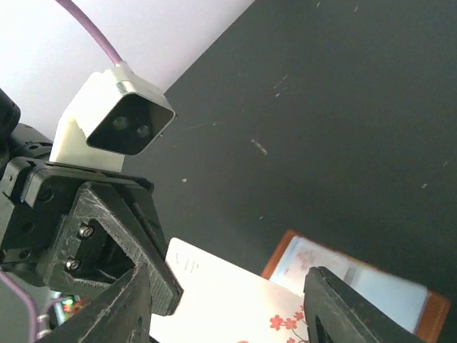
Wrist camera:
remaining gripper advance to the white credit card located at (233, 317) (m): 0.029
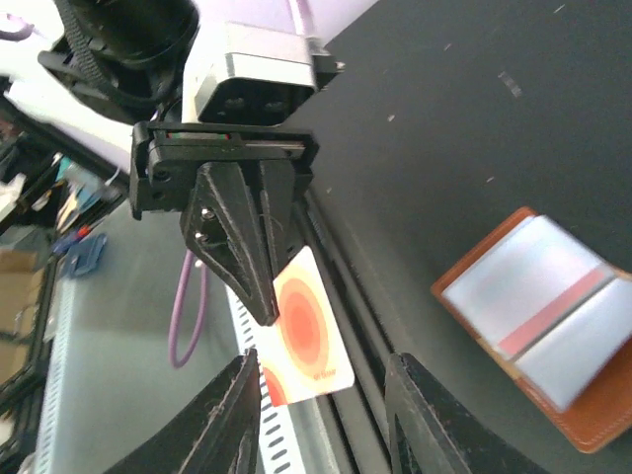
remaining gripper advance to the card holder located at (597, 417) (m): 0.080
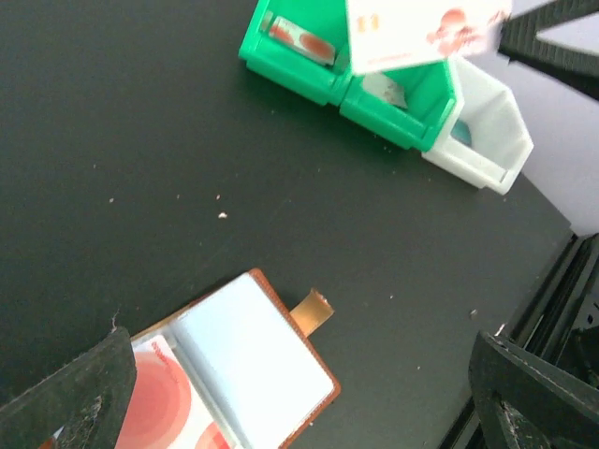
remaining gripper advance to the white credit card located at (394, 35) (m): 0.159
